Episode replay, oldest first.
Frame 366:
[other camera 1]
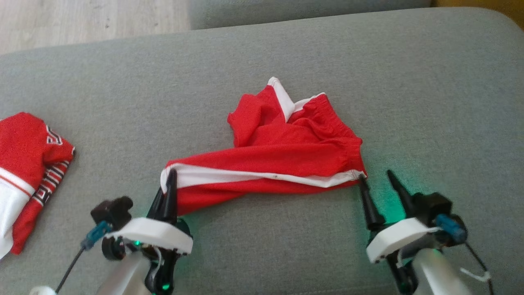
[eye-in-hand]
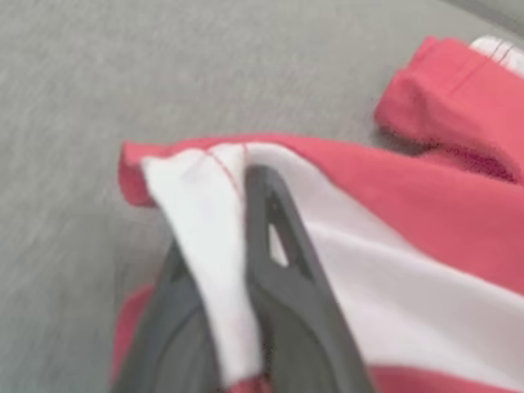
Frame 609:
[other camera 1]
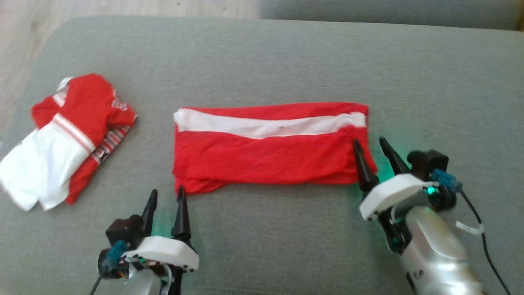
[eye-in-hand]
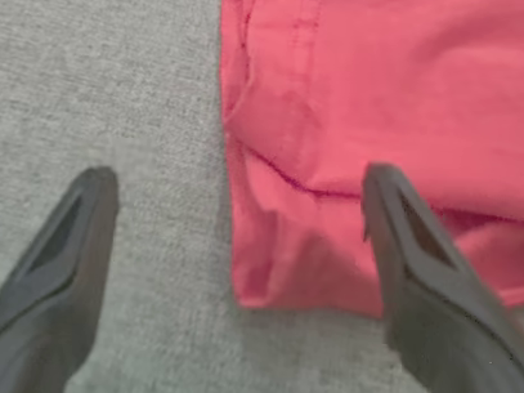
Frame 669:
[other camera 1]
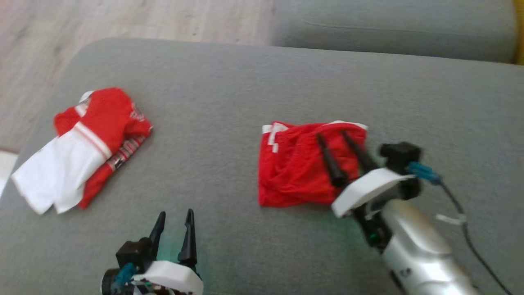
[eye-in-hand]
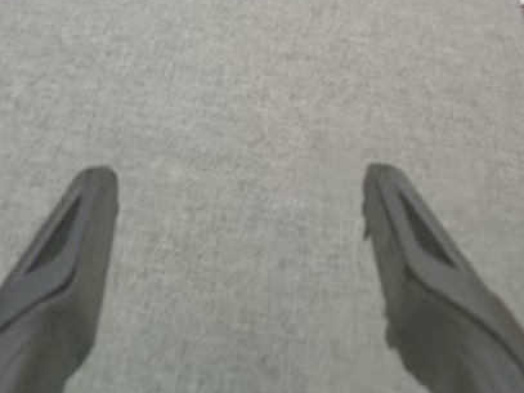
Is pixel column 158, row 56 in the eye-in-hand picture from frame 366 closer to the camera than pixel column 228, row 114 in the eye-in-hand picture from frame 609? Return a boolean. false
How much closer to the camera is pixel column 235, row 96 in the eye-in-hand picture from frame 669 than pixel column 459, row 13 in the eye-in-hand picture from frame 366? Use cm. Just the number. 20.4
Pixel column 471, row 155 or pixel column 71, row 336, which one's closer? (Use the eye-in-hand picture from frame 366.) pixel column 71, row 336
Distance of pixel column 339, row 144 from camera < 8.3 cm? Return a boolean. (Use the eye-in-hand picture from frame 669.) false
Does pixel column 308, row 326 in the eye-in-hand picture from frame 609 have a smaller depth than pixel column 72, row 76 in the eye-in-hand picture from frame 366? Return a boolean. true
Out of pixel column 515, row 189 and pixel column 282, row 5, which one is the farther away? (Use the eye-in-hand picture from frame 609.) pixel column 282, row 5
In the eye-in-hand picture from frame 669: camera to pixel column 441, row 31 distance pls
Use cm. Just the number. 23.3
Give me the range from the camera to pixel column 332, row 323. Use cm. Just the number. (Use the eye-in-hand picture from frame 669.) 14.9
